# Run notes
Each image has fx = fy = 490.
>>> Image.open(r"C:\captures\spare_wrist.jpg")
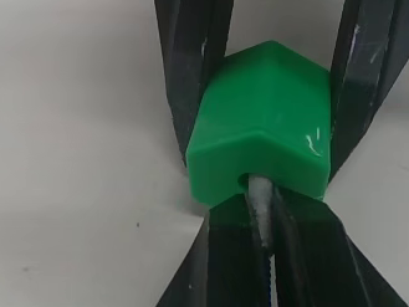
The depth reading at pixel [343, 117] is 9.9 cm.
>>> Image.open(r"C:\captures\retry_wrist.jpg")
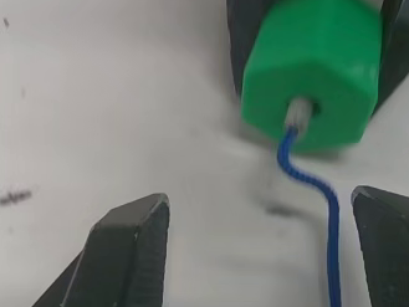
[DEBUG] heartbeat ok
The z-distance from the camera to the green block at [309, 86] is 10.3 cm.
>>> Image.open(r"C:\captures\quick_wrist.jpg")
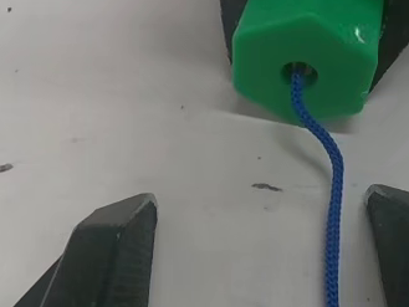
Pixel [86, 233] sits 7.6 cm from the camera.
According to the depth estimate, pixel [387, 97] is 11.5 cm from the camera.
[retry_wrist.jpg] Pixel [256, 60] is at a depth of 10.7 cm.
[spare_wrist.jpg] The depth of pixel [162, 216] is 11.4 cm.
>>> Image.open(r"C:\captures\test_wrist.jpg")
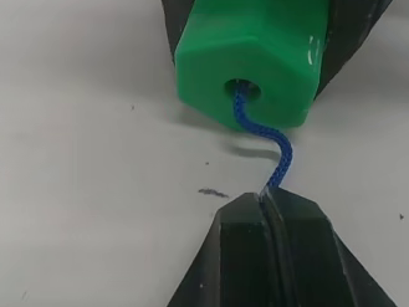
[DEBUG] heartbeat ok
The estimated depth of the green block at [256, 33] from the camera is 8.8 cm.
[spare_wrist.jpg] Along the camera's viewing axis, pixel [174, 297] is 7.0 cm out.
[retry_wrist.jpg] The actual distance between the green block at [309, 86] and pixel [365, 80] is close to 1.2 cm.
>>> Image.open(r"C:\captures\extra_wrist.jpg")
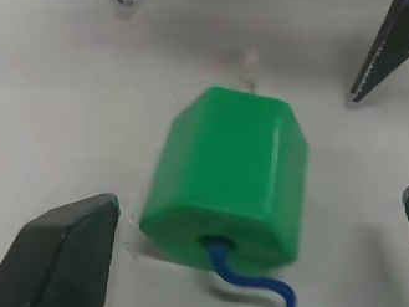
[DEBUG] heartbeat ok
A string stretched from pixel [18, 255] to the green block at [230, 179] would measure 3.8 cm.
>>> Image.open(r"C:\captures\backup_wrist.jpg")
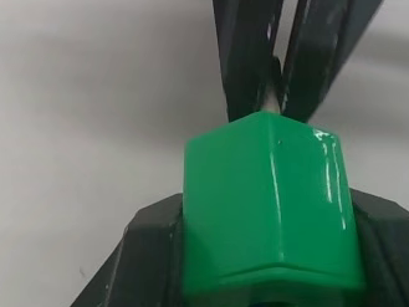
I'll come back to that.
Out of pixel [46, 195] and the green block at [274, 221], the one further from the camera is pixel [46, 195].
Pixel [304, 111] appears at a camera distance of 10.2 cm.
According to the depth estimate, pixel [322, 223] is 7.4 cm from the camera.
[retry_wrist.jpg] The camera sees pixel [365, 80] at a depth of 10.0 cm.
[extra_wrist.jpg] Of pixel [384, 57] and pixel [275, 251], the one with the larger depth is pixel [384, 57].
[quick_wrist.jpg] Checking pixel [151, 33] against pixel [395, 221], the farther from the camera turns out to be pixel [151, 33].
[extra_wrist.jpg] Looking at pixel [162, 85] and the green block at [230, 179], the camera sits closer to the green block at [230, 179].
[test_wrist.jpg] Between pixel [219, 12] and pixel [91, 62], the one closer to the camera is pixel [219, 12].
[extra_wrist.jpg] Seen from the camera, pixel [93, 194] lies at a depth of 10.8 cm.
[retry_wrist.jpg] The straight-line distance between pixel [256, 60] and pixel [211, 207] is 3.5 cm.
